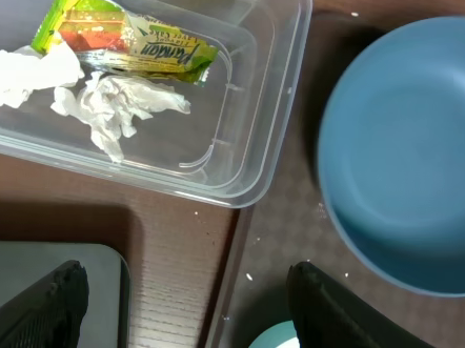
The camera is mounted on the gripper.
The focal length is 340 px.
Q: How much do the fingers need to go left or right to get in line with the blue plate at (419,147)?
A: Right: 20.5 centimeters
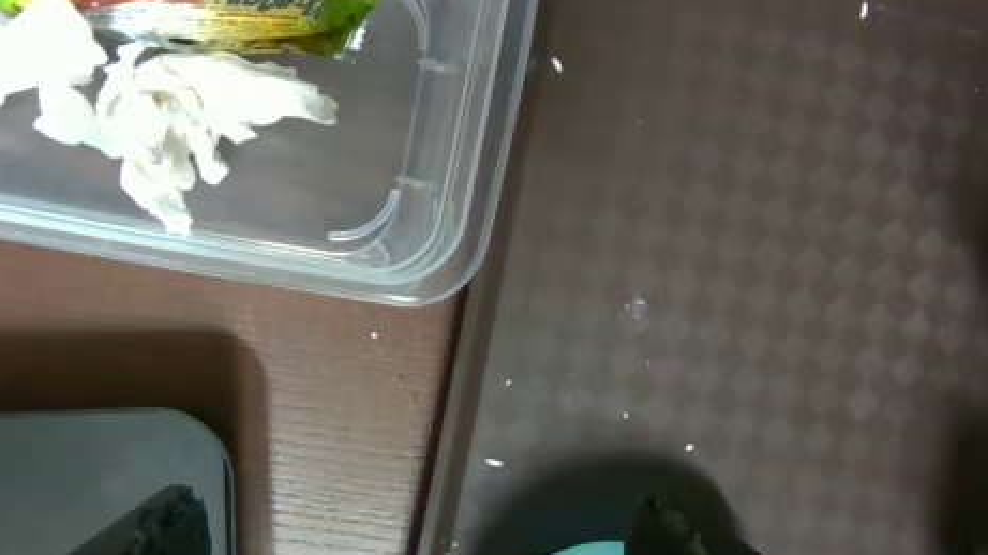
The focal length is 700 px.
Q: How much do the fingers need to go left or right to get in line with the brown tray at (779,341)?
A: Right: 15.1 centimeters
